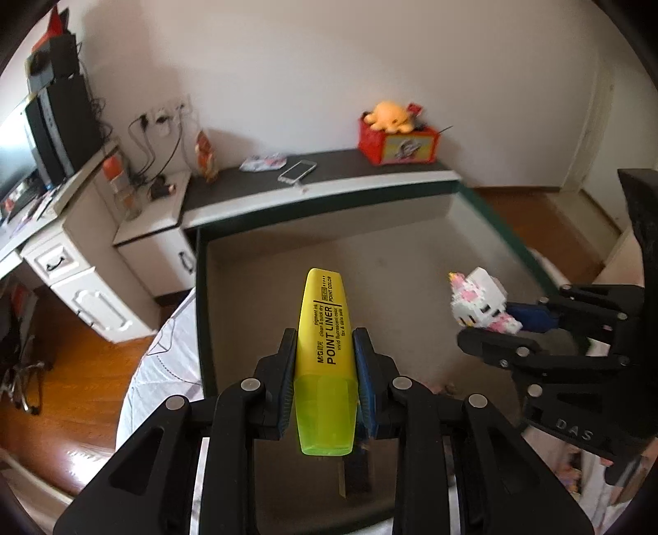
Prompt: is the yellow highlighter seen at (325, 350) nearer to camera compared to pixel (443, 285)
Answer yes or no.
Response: yes

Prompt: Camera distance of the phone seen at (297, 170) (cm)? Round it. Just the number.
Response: 96

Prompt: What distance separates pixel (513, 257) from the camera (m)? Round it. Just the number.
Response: 0.20

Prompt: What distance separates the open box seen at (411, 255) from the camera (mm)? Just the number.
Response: 245

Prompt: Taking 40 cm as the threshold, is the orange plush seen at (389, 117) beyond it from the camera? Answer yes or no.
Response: yes

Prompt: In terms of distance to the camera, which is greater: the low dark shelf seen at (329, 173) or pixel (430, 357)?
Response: low dark shelf seen at (329, 173)

